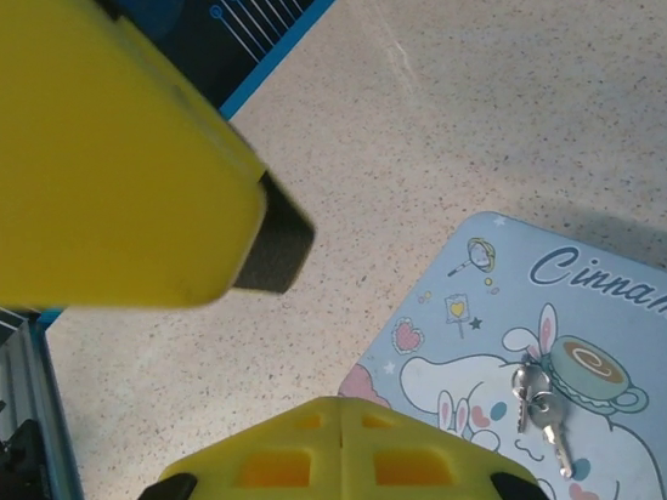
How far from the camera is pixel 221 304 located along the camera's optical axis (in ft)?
1.493

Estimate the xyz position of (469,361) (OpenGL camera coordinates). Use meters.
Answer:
(0.060, -0.049, -0.210)

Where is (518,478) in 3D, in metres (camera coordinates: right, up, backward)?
(0.024, -0.030, -0.062)

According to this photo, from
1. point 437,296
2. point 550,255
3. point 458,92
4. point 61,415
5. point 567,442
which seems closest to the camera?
point 567,442

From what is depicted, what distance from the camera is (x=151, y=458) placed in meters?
0.395

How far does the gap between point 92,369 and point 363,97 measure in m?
0.417

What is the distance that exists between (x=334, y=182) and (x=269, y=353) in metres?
0.174

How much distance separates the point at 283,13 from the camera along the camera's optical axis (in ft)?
2.440

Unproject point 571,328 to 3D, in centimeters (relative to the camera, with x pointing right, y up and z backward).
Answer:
(9.7, -3.2, -19.2)

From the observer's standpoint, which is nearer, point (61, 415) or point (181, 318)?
point (181, 318)

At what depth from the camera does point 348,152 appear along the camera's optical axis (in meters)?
0.473

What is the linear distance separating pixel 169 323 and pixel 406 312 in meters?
0.320

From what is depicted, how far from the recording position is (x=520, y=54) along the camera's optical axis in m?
0.412

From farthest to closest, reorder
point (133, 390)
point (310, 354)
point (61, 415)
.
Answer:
point (61, 415) → point (133, 390) → point (310, 354)

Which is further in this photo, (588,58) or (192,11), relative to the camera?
(192,11)

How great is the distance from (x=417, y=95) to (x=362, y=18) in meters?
0.221

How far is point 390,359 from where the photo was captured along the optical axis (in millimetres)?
232

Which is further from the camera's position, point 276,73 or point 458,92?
point 276,73

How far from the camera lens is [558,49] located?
38.9 cm

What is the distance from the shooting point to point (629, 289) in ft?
0.616

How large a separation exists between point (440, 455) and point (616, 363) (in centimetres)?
14.1

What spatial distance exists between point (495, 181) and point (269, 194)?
0.300 meters

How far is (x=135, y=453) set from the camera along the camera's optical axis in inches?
16.06
